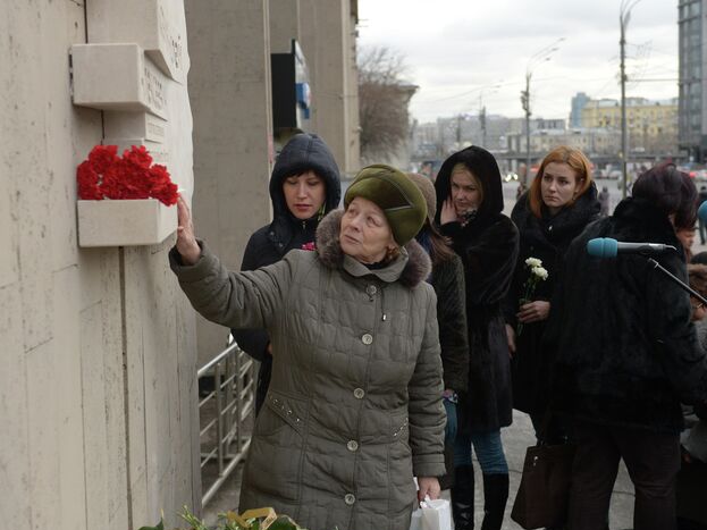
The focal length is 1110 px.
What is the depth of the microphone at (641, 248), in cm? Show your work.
Opposite edges: (586, 247), (675, 247)
Actual size across the view ≈ 31.7 cm
Apparent size = 675 - 586 = 89 px
Distance = focal length × actual size / apparent size = 1110 × 31.7 / 89 = 395.4 cm
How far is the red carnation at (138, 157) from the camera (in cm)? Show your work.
Opposite edges: (122, 158), (152, 158)
Actual size across the view ≈ 6.9 cm
Apparent size = 152 - 122 = 30 px
Distance = focal length × actual size / apparent size = 1110 × 6.9 / 30 = 255.3 cm
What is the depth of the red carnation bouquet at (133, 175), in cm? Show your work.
Opposite edges: (75, 178), (178, 186)
Actual size across the view ≈ 22.6 cm
Apparent size = √((178 - 75)² + (186 - 178)²) = 103 px
Distance = focal length × actual size / apparent size = 1110 × 22.6 / 103 = 243.6 cm
